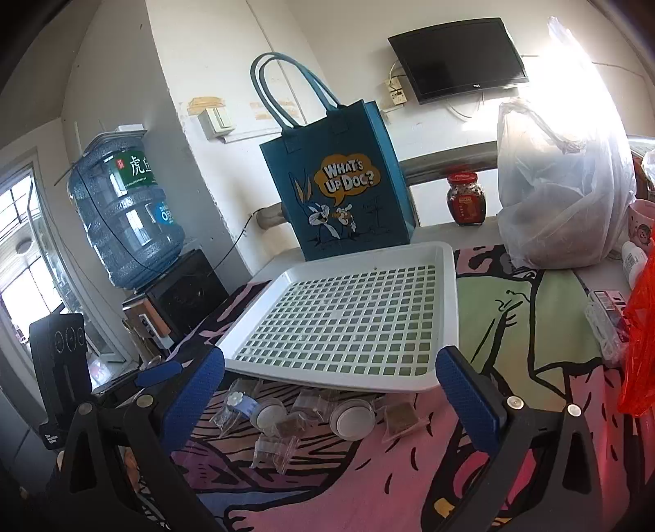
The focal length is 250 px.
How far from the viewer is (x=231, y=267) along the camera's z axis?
677 mm

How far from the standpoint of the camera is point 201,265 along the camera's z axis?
621 mm

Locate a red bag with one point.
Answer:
(640, 348)

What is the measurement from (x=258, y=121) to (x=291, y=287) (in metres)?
0.642

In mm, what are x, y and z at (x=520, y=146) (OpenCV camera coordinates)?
(240, -161, 216)

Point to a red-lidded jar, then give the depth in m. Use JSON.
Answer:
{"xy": [466, 197], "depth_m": 0.416}

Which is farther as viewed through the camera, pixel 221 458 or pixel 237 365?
pixel 237 365

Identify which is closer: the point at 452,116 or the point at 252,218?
the point at 252,218

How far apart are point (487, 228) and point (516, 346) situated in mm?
303

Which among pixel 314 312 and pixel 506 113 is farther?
pixel 314 312

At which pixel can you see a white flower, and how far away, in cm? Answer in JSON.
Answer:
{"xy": [235, 398], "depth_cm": 24.6}

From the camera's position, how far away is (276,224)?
28.23 inches

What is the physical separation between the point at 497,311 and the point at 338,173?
0.386 meters

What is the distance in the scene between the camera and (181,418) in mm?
64

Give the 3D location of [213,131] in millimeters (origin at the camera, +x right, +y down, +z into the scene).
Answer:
(-307, -381, 538)

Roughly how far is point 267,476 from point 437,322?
23.5 cm

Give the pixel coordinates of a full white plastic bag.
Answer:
(565,184)

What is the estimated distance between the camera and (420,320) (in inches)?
10.60

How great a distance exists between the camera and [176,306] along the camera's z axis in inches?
20.81

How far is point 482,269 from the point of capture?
0.312m

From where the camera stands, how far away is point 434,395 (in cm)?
19.2

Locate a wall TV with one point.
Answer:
[457, 57]

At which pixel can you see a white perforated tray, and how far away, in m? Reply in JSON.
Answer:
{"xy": [446, 311], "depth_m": 0.231}
